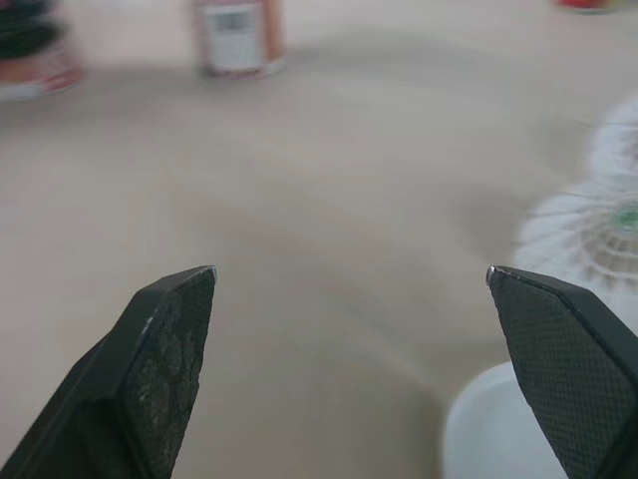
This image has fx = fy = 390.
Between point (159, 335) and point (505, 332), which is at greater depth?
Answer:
I think point (505, 332).
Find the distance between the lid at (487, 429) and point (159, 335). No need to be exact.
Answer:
About 95 mm apart.
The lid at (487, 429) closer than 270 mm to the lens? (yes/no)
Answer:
yes
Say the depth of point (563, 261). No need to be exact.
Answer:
Point (563, 261) sits about 159 mm away.
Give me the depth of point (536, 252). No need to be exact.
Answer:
I'd estimate 161 mm.
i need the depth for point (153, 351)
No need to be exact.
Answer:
Approximately 64 mm.
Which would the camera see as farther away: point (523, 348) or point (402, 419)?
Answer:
Point (402, 419) lies farther out.
